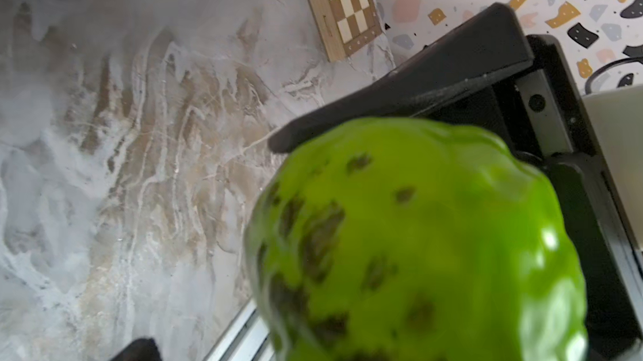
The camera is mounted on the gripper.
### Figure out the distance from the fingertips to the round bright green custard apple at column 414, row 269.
The round bright green custard apple at column 414, row 269 is 4.9 cm away.

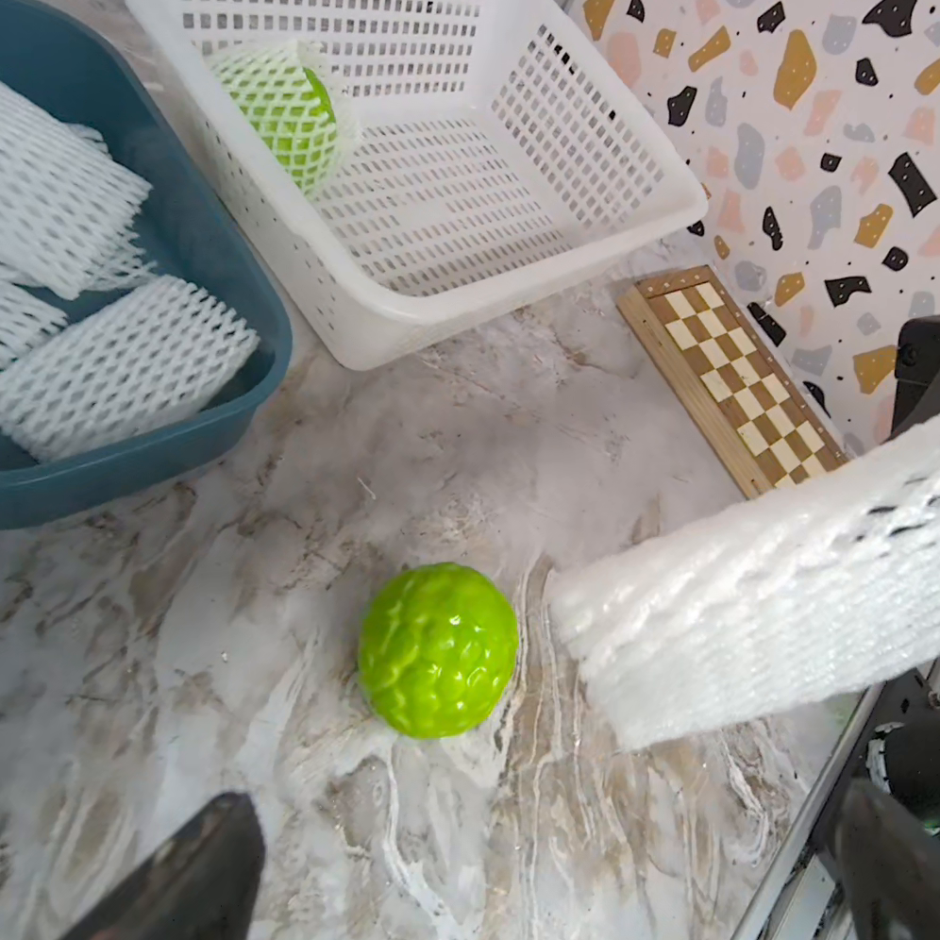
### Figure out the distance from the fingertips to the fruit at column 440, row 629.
The fruit at column 440, row 629 is 18.4 cm away.

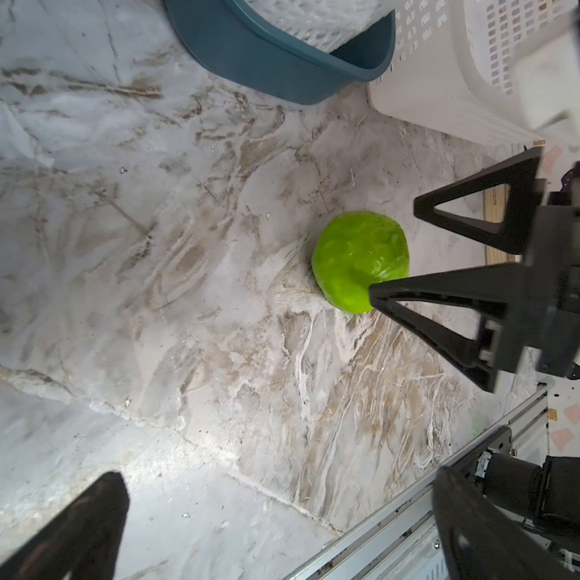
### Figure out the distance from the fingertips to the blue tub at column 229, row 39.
The blue tub at column 229, row 39 is 21.1 cm away.

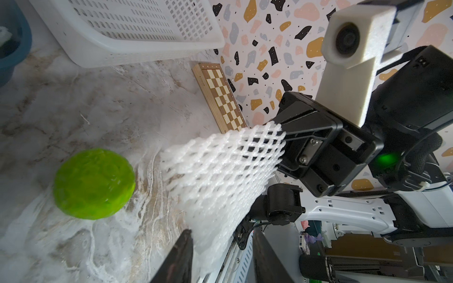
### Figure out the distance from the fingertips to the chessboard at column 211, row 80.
The chessboard at column 211, row 80 is 42.1 cm away.

